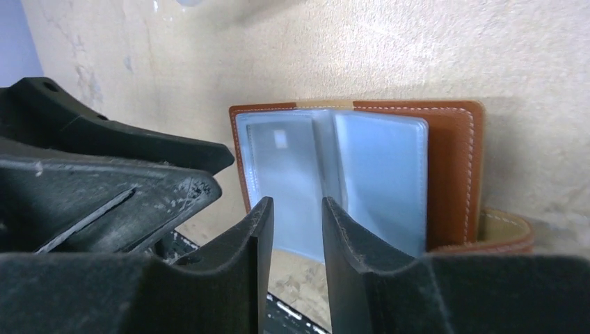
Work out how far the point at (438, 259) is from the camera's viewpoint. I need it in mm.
Roughly 34 millimetres.

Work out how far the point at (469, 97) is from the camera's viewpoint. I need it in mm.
Roughly 119 millimetres.

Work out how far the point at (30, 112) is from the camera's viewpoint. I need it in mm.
Roughly 164 millimetres.

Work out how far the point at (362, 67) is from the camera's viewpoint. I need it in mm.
Roughly 144 millimetres.

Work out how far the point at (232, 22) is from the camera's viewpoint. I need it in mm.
Roughly 190 millimetres.

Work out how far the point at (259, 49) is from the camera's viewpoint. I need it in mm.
Roughly 182 millimetres.

